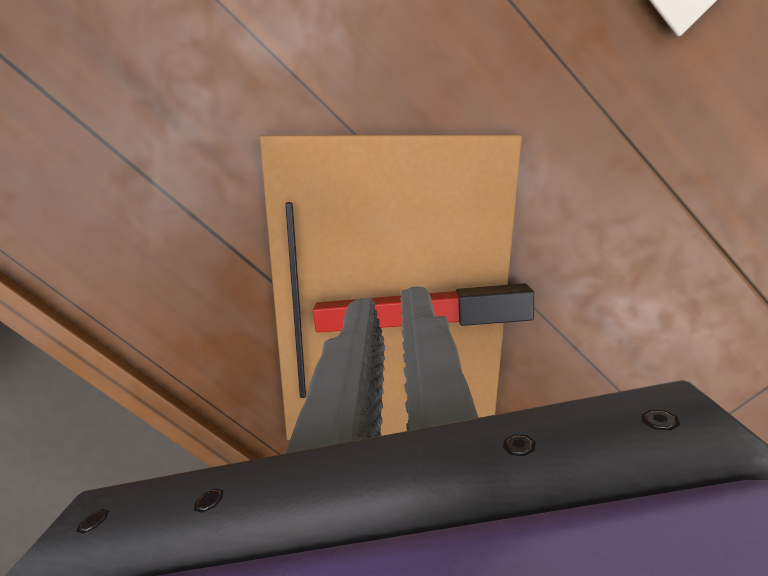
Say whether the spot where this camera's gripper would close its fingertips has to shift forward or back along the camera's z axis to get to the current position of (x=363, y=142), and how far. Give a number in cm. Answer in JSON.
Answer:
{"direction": "forward", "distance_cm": 13.8}

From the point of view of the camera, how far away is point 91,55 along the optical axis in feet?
1.036

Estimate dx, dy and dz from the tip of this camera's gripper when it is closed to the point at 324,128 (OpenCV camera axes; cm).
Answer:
(-5.0, -13.6, 14.3)

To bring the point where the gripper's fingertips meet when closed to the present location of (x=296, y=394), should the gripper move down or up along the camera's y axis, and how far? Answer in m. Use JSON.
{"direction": "down", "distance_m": 0.086}

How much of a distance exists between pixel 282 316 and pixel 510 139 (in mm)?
235

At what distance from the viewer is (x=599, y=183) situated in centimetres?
33.7

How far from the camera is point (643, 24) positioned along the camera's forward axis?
11.86 inches

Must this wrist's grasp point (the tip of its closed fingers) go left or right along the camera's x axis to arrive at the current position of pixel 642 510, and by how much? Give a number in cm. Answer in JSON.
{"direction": "right", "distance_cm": 2.6}

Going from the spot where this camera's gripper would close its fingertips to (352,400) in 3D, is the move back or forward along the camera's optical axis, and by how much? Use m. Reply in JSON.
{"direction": "back", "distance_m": 0.077}

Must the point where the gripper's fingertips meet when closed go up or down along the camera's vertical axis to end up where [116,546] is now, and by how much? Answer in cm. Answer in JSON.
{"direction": "down", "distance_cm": 2.6}

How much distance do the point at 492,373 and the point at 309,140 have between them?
25.2cm

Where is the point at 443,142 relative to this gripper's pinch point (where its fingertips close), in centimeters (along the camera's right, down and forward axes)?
(4.1, -12.4, 13.7)

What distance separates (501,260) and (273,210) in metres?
0.190

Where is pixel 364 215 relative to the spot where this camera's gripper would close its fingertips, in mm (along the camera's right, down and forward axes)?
(-19, -71, 156)

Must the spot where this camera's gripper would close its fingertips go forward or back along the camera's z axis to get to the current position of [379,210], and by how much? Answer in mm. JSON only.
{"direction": "forward", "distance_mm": 154}

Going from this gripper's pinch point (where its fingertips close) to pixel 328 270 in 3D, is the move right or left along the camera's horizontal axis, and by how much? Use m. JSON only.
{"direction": "left", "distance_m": 0.050}

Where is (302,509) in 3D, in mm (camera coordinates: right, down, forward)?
(-12, 33, 63)

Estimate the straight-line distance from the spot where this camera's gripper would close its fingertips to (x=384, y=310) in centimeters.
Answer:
16.3

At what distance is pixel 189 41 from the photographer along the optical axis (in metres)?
0.311

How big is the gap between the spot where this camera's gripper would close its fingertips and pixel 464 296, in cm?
16.5
